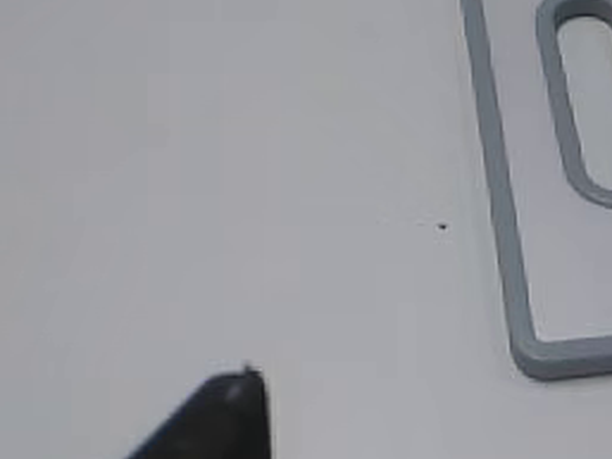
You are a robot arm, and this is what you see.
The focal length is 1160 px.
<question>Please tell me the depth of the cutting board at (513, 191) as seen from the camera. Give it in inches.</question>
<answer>Approx. 16.3 in</answer>
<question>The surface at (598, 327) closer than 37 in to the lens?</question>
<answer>Yes</answer>
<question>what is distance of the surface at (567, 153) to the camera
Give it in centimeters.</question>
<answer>Approx. 41.9 cm</answer>
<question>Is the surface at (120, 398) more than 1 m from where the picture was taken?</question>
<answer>No</answer>
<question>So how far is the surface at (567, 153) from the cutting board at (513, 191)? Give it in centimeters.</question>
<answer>Approx. 2.6 cm</answer>
